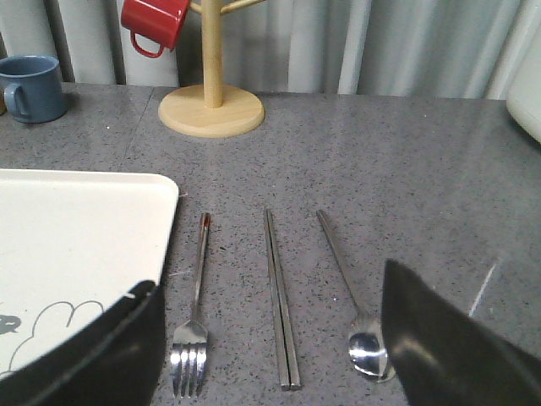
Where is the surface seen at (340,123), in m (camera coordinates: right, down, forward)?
(0.104, -0.099, 0.597)

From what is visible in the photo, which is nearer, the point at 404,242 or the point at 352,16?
the point at 404,242

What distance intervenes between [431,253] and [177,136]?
335mm

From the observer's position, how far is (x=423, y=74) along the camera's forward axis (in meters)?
0.690

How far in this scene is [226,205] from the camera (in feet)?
1.432

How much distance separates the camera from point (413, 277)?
0.110 meters

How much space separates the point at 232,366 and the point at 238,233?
0.449 feet

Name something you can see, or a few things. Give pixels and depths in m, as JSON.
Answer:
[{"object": "spoon", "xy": [351, 292], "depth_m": 0.351}, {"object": "fork", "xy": [195, 314], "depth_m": 0.327}]

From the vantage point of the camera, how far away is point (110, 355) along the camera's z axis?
0.082 m

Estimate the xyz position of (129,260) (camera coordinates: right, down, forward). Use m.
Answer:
(-0.121, 0.059, 0.367)

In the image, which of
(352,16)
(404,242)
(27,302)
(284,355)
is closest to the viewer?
(284,355)

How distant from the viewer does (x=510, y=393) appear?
0.062 m

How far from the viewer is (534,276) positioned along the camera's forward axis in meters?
0.382

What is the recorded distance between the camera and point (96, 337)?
83 mm

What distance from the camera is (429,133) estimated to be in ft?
1.934

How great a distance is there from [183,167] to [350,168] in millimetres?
201

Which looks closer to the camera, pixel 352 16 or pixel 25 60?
pixel 25 60

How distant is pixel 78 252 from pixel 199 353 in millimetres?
153
